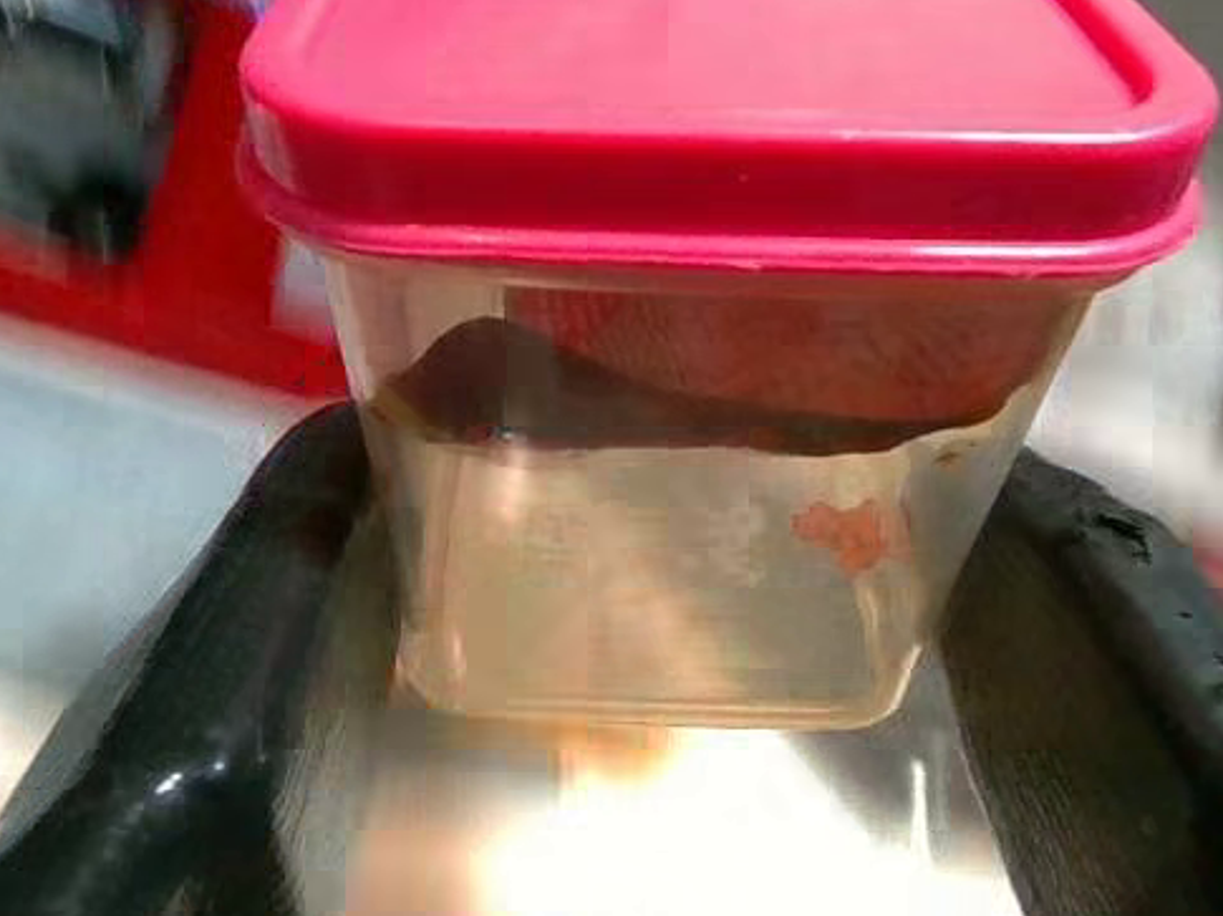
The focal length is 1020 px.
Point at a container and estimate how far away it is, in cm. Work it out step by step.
Pixel: (714, 235)
Opposite edges: (320, 256), (1137, 271)
Size in pixels = √((1137 − 320)² + (271 − 256)²) = 817 px
Physical size ≈ 4.9 cm
Distance = focal length × physical size ÷ size in pixels = 1020 × 4.9 ÷ 817 = 6.1 cm
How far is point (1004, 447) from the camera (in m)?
0.07
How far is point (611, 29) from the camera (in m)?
0.07
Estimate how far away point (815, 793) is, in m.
0.25
